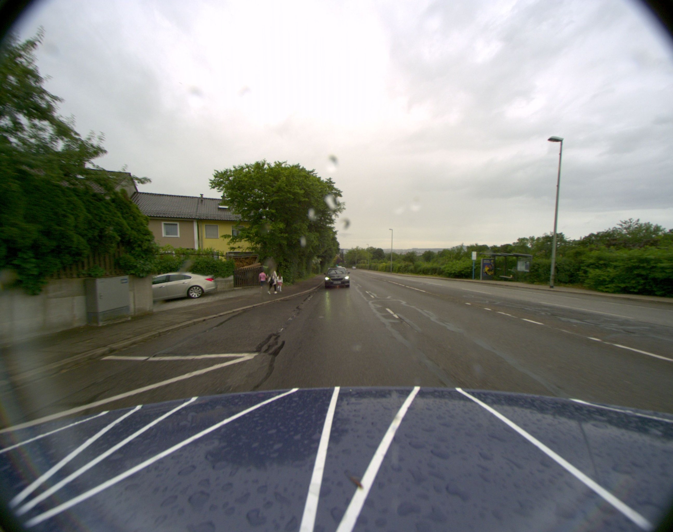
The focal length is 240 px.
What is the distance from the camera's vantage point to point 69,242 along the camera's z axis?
5.13 meters

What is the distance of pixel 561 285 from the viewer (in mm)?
18021

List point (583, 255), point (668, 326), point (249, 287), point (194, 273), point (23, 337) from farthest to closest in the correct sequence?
point (583, 255) > point (249, 287) > point (194, 273) > point (668, 326) > point (23, 337)

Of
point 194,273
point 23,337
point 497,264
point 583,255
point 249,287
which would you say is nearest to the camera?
point 23,337

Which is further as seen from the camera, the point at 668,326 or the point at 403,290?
the point at 403,290

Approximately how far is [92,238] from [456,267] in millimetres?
31863

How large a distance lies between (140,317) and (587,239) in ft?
354

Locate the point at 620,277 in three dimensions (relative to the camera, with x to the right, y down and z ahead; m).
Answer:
(15.79, 0.50, 13.17)

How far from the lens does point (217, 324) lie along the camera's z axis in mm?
7164

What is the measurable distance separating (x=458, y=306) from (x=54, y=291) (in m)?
12.0

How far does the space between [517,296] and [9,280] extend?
18192mm

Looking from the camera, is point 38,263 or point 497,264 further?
point 497,264

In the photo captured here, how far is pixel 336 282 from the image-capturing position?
1725 cm

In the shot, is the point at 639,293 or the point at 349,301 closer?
the point at 349,301

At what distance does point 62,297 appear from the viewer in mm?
5468

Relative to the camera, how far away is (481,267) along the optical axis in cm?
2716

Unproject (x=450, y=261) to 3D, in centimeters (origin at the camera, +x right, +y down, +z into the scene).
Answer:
(1598, -97, 3342)

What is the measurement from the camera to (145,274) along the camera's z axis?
7168mm

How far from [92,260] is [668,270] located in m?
22.4

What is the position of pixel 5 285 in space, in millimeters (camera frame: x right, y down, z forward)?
(-6281, 324, 4463)

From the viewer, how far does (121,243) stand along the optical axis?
6.61m

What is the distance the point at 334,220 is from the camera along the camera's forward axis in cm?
2858

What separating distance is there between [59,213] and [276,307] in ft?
22.0
